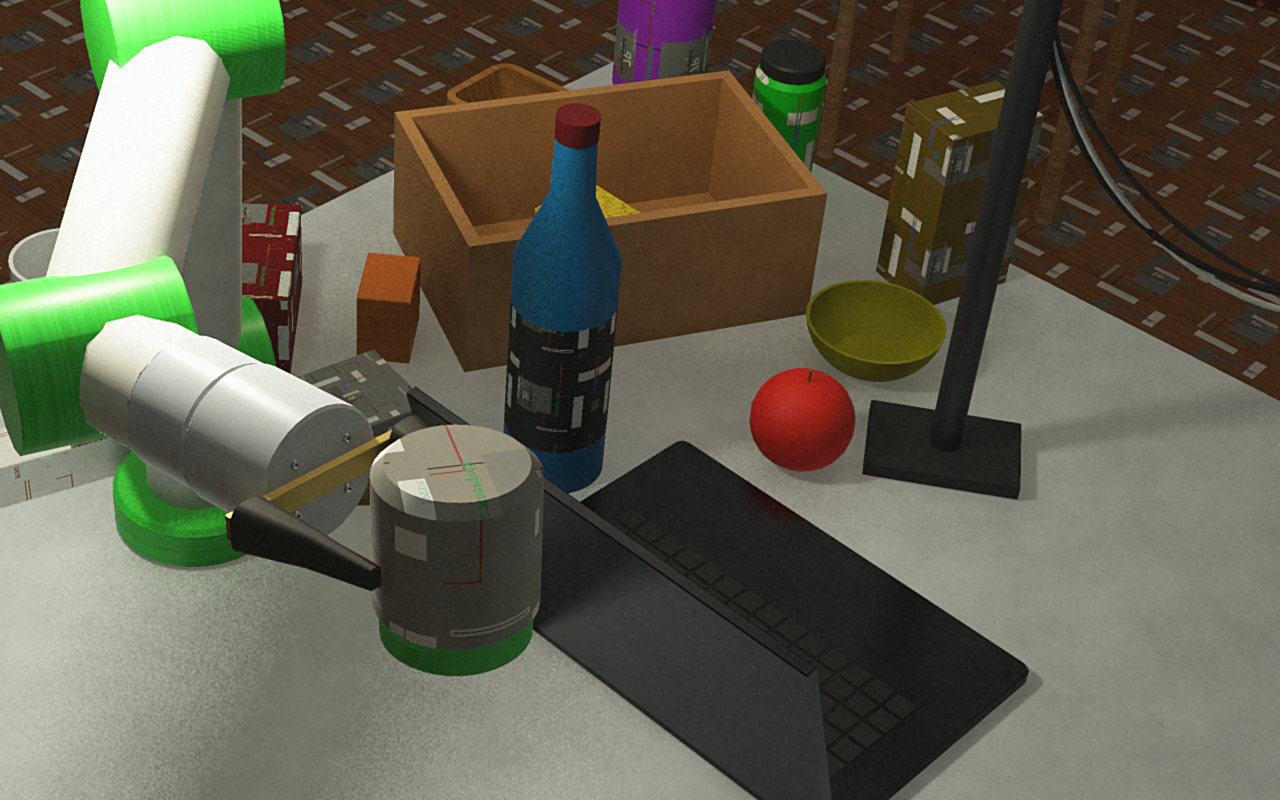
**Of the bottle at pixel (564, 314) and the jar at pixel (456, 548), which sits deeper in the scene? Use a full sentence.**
Between the bottle at pixel (564, 314) and the jar at pixel (456, 548), the more distant from the lens is the bottle.

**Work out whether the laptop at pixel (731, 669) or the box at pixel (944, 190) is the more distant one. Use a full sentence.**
Seen from the camera, of the laptop at pixel (731, 669) and the box at pixel (944, 190) the further one is the box.

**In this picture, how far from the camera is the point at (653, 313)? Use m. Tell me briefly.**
The point at (653, 313) is at a depth of 1.69 meters.

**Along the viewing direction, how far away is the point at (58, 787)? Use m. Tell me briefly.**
The scene depth at the point at (58, 787) is 1.29 meters.

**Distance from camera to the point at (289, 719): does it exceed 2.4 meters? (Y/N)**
N.

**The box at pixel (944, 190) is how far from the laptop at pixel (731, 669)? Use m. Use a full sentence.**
The laptop at pixel (731, 669) and the box at pixel (944, 190) are 0.61 meters apart.

